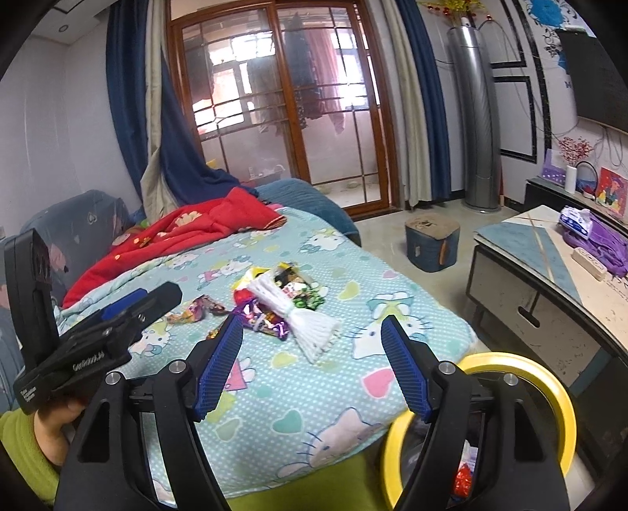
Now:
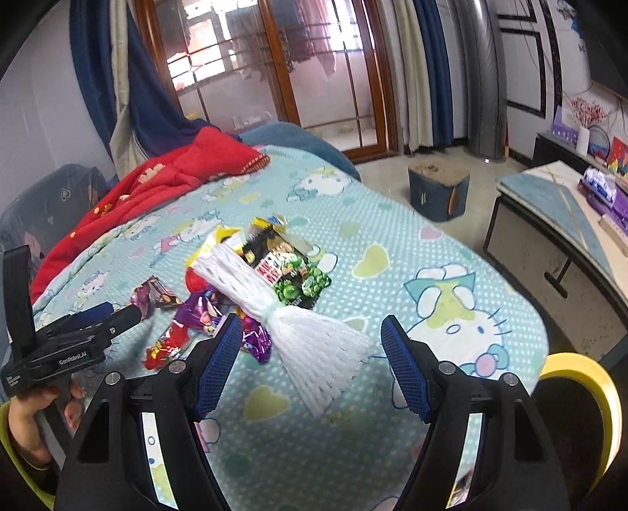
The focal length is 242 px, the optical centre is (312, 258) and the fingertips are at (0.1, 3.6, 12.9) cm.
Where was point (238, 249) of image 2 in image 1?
[271, 278]
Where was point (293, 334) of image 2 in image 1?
[302, 320]
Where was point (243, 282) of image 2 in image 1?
[276, 295]
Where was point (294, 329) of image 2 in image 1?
[303, 318]
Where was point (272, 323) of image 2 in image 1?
[291, 316]
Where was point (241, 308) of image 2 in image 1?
[272, 310]
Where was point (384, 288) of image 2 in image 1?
[355, 304]
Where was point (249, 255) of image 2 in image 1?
[278, 282]
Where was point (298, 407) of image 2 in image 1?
[302, 360]
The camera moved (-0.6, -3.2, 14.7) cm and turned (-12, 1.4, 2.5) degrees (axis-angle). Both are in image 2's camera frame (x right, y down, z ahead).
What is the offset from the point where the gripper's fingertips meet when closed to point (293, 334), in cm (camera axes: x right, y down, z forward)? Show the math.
In image 1: (302, 320)
Lens distortion: small
Corrected for the turn = (302, 320) rotated by (12, -1.4, -2.5) degrees = (298, 269)
Disparity in y = 269 − 334 = -65 px
Pixels from centre = 269 − 258 = 11 px
Depth = (focal length × move down − pixels from centre × move ahead) / disparity = (242 × (-3.2) − 11 × 14.7) / (-65) = (-774.4 − 161.7) / (-65) = -936.1 / (-65) = 14.4 cm
Right of the camera ≈ -1.1 cm
Down from the camera ≈ 4.7 cm
From the fingertips = (right, down, depth) − fingertips = (-1.1, 4.7, 14.4) − (0.1, 3.6, 12.9) = (-1.2, 1.1, 1.5) cm
Between the fingers? maybe
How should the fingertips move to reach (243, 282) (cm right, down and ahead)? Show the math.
In image 1: (276, 295)
Lens distortion: small
Corrected for the turn = (276, 295) rotated by (12, -1.4, -2.5) degrees = (271, 246)
Disparity in y = 246 − 282 = -36 px
Pixels from centre = 246 − 258 = -12 px
Depth = (focal length × move down − pixels from centre × move ahead) / disparity = (242 × (-3.2) − (-12) × 14.7) / (-36) = (-774.4 − (-176.4)) / (-36) = -598 / (-36) = 16.6 cm
Right of the camera = (x − centre x) × depth / focal length = (243 − 312) × 16.6 / 242 = -4.7 cm
Down from the camera = (y − centre y) × depth / focal length = (282 − 258) × 16.6 / 242 = 1.6 cm
From the fingertips = (right, down, depth) − fingertips = (-4.7, 1.6, 16.6) − (0.1, 3.6, 12.9) = (-4.8, -2.0, 3.7) cm
Between the fingers? no
